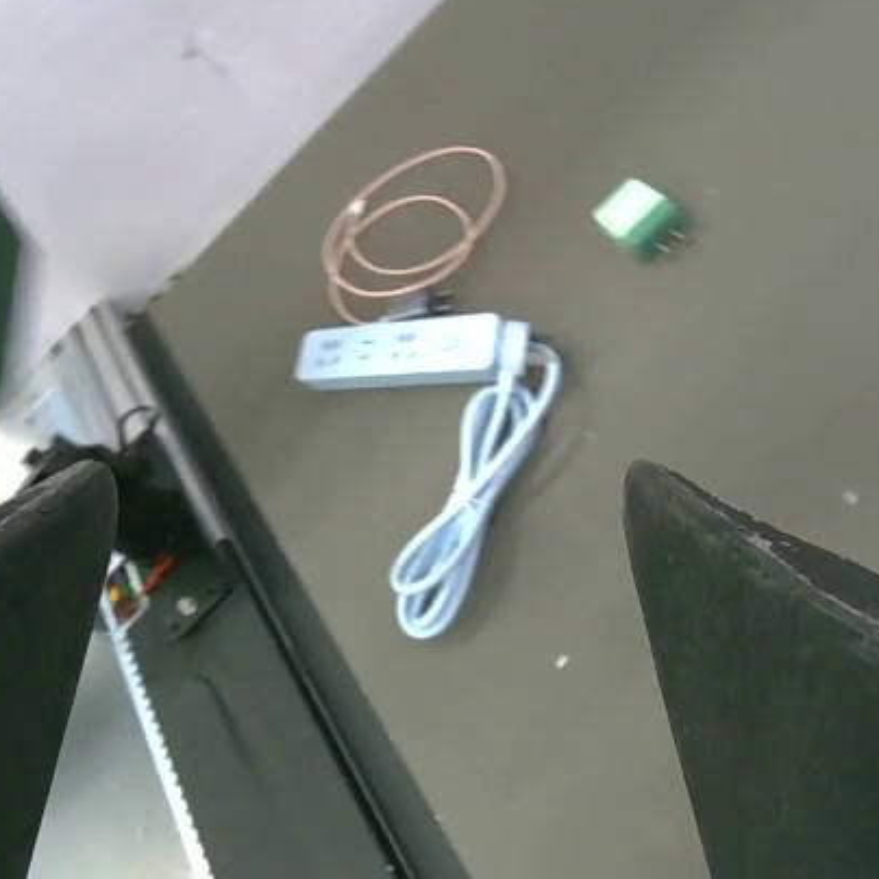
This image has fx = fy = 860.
Q: What does the white power strip measure across, in inches?
A: 1.9 in
Q: How far would I have to move to get from the small green plug at column 638, row 216 to the white power strip at column 468, row 347 in a straight line, in inches?
A: 5.7 in
Q: What does the small green plug measure across, in inches?
A: 2.1 in
